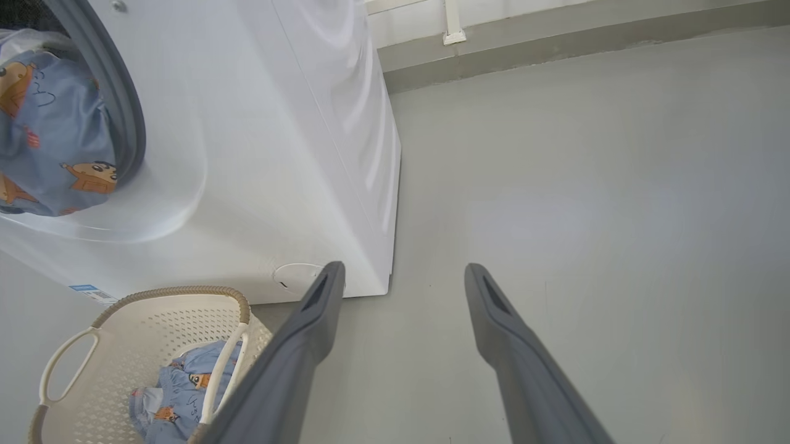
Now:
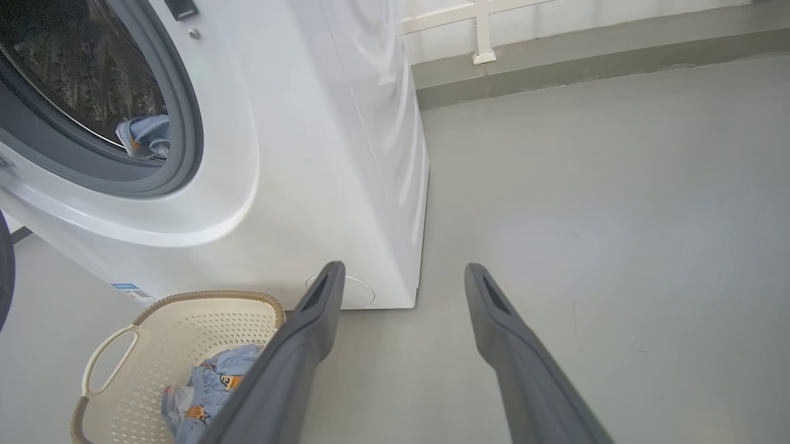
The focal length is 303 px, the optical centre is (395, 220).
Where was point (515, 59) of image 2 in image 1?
[485, 38]
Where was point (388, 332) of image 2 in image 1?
[361, 320]
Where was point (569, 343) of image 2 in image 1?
[539, 320]
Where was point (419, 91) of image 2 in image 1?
[388, 74]
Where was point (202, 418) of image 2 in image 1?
[172, 419]
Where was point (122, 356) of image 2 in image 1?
[82, 360]
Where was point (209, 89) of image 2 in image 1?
[143, 69]
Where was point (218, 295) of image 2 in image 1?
[181, 292]
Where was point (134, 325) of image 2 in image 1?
[94, 328]
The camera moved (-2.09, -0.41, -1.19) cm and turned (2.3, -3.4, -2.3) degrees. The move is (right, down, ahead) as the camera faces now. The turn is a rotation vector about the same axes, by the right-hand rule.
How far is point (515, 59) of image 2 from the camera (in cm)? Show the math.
Same point in image 1: (485, 38)
Lens distortion: small
Corrected for the turn = (485, 38) rotated by (-2.3, 3.4, 2.3) degrees = (510, 55)
Parallax in x = 510 - 515 = -5 px, too small to triangulate
Depth by eye ≈ 92.3 cm
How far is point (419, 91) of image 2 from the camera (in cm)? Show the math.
Same point in image 1: (388, 74)
Lens distortion: small
Corrected for the turn = (388, 74) rotated by (-2.3, 3.4, 2.3) degrees = (411, 89)
Parallax in x = 411 - 419 = -8 px, too small to triangulate
Depth by eye ≈ 94.2 cm
